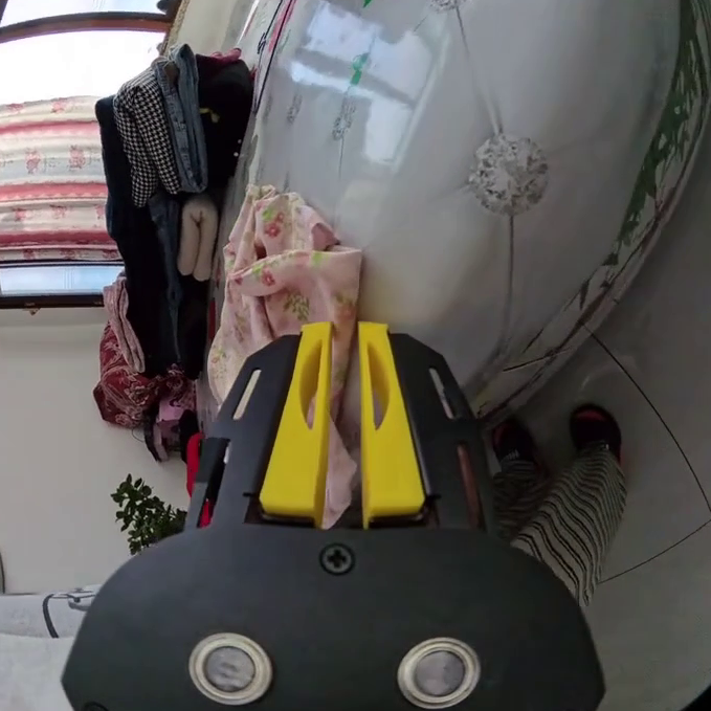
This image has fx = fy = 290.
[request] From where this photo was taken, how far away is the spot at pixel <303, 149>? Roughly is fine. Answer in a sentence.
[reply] The spot at pixel <303, 149> lies at roughly 23 cm from the camera.
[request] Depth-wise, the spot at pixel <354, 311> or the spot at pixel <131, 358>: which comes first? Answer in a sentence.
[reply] Between the spot at pixel <354, 311> and the spot at pixel <131, 358>, the one that comes first in depth is the spot at pixel <354, 311>.
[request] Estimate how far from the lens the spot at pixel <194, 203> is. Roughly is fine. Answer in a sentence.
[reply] The spot at pixel <194, 203> lies at roughly 59 cm from the camera.
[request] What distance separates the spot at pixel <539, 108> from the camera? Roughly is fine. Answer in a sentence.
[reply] The spot at pixel <539, 108> appears at a camera distance of 8 cm.
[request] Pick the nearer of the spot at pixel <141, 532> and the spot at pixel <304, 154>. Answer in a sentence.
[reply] Comparing the spot at pixel <141, 532> and the spot at pixel <304, 154>, the smaller distance from the camera belongs to the spot at pixel <304, 154>.
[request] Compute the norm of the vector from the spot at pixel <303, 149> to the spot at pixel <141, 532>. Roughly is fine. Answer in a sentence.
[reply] The Euclidean distance from the spot at pixel <303, 149> to the spot at pixel <141, 532> measures 142 cm.
